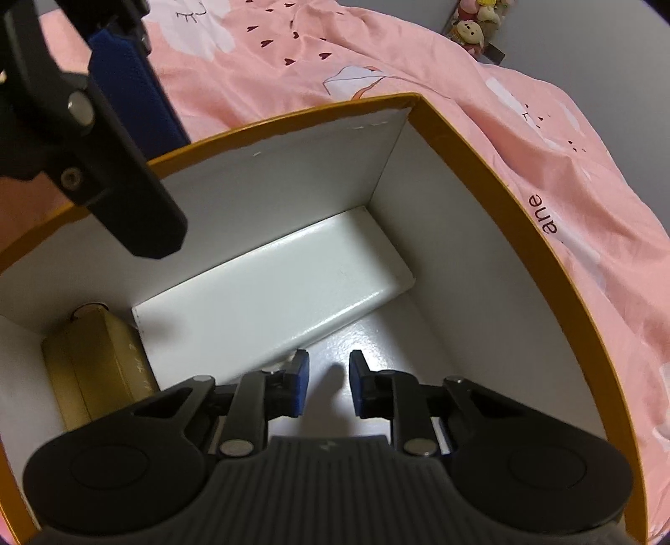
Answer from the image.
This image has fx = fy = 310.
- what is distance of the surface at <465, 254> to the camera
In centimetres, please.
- Its depth is about 15.1 centimetres.
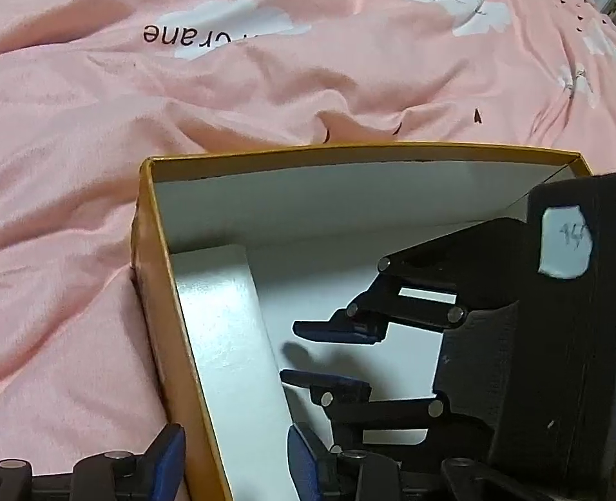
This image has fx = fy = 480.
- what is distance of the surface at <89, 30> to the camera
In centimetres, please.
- Its depth is about 31.2 centimetres.
